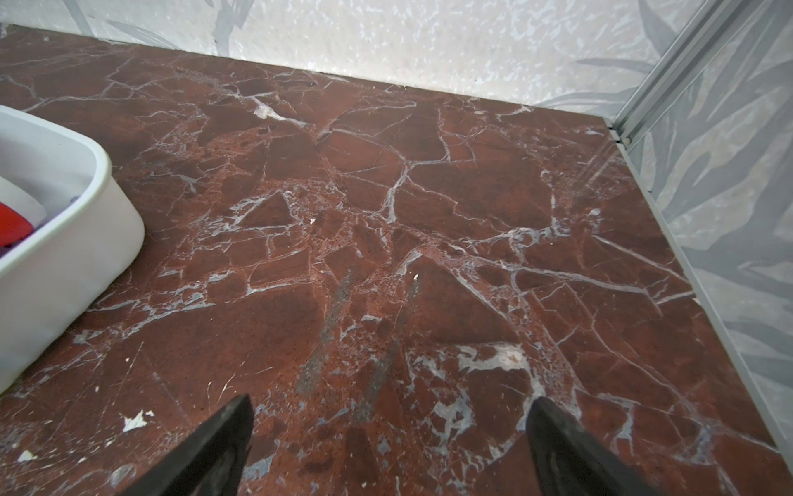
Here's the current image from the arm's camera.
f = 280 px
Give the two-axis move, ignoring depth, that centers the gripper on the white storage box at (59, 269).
The move is 7.3 inches to the left and 0.3 inches up.

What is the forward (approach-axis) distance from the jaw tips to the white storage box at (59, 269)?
About 2.8 inches.

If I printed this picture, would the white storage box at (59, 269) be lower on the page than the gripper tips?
No.

